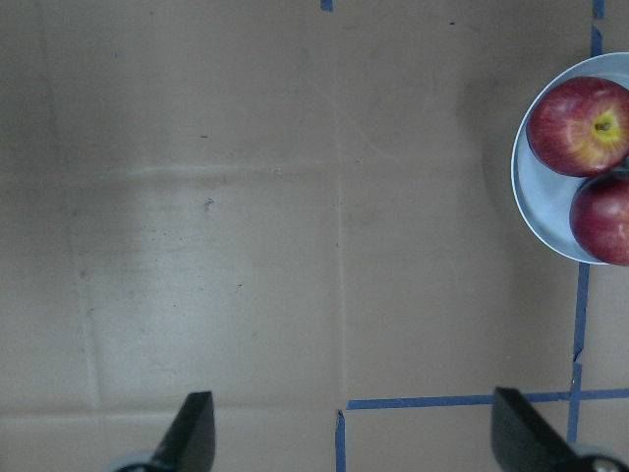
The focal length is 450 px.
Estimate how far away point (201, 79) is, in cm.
40.1
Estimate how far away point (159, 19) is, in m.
0.392
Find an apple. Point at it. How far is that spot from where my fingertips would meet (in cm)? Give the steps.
Where the fingertips would meet: pixel (351, 403), depth ≈ 16.0 cm
Apple: pixel (577, 127), depth ≈ 34.3 cm
Ahead = object depth − fingertip depth = 34.3 − 16.0 = 18.3 cm
Right of the fingertips ≈ 18.4 cm
Down from the fingertips ≈ -14.0 cm
Straight-line distance = √(ahead² + right² + down²) = √(18.3² + 18.4² + (-14.0)²) = 29.5 cm
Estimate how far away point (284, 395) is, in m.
0.452
